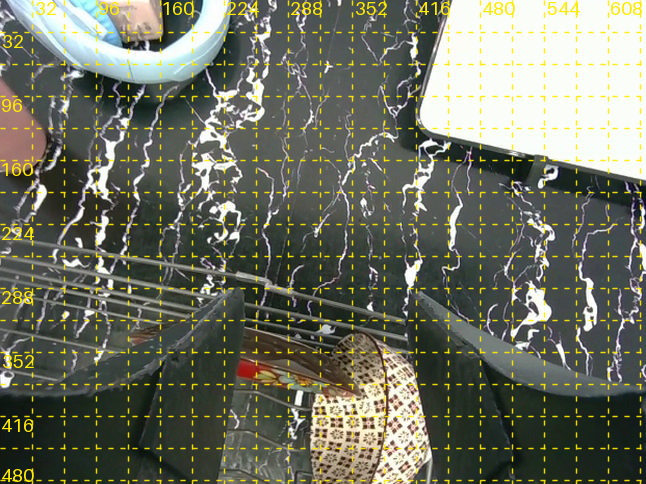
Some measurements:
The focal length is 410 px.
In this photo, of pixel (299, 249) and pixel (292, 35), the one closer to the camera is pixel (299, 249).
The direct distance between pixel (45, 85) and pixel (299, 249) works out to 0.322 metres.
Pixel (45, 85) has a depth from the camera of 0.431 metres.
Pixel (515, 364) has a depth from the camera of 0.082 metres.
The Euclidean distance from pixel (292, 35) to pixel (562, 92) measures 0.287 metres.
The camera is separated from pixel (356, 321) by 0.378 metres.
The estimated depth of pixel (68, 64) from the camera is 0.411 metres.
